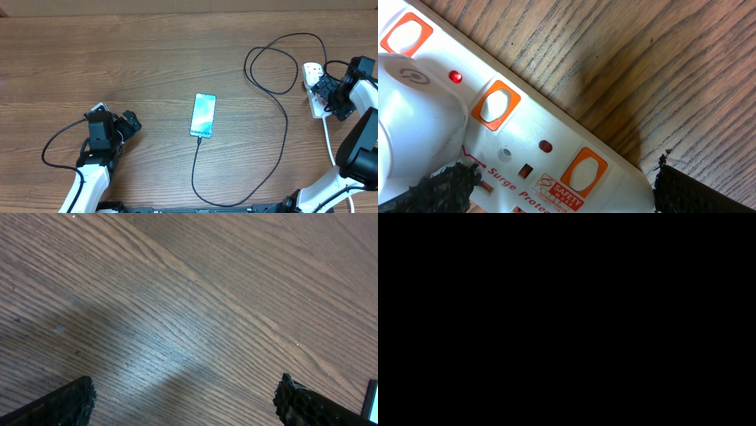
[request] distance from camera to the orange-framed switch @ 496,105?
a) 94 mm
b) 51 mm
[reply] a) 94 mm
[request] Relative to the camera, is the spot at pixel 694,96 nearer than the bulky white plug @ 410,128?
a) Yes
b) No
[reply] b) No
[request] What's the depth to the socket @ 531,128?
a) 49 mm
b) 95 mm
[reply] b) 95 mm
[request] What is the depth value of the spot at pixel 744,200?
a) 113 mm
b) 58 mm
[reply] a) 113 mm
